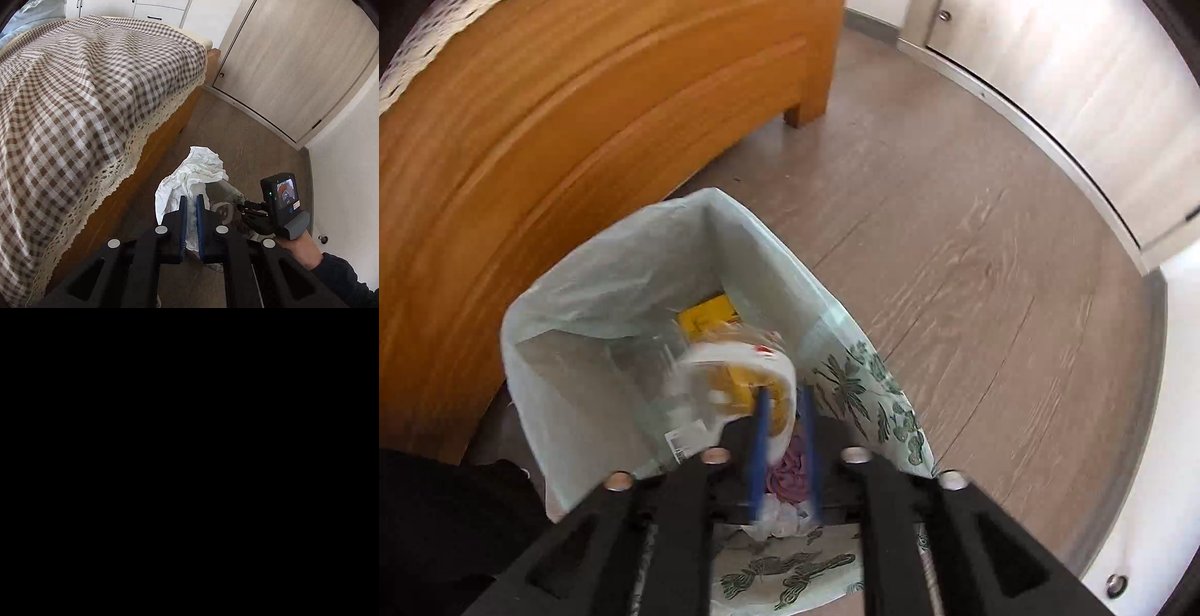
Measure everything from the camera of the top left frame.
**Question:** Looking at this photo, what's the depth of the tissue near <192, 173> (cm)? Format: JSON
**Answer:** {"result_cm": 13.4}

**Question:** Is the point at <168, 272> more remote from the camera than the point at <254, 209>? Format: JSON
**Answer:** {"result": true}

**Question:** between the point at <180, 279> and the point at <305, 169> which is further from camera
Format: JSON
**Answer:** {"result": "point at <305, 169>"}

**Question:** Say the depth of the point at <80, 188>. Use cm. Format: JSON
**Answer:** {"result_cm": 11.9}

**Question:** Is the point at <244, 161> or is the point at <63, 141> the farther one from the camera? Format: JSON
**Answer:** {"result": "point at <244, 161>"}

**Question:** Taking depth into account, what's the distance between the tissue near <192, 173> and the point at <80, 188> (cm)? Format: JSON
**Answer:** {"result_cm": 11.2}

